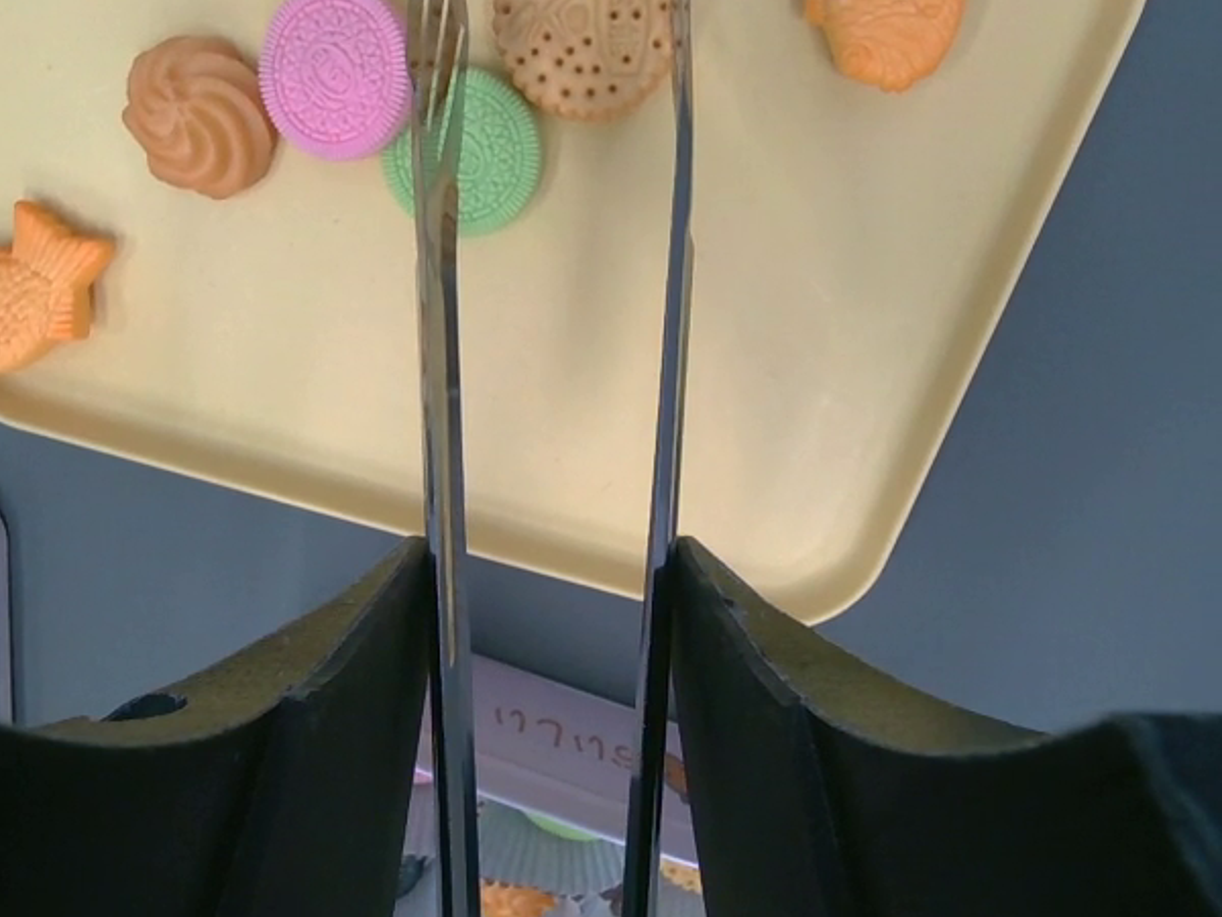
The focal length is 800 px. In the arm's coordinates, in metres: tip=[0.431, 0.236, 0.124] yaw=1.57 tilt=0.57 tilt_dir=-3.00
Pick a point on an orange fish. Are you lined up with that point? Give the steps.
Orange fish: pixel (17, 288)
Where the gripper would land: (583, 410)
Offset right in the image ≈ -0.165 m
Offset up in the image ≈ 0.036 m
Image right, in the arm's axes = (cos(yaw), sin(yaw)) = (cos(1.57), sin(1.57)) = (0.001, 1.000)
Image up, in the arm's axes = (-sin(yaw), cos(yaw)) = (-1.000, 0.001)
Move = offset right × image right + offset up × image up = -0.165 × (0.001, 1.000) + 0.036 × (-1.000, 0.001) = (-0.036, -0.165) m
Goal = tip + move = (0.431, 0.236) + (-0.036, -0.165) = (0.395, 0.071) m
Length of the move = √((-0.036)² + (-0.165)²) = 0.169 m
Lined up (within 0.02 m)? 0.169 ≥ 0.02, so no
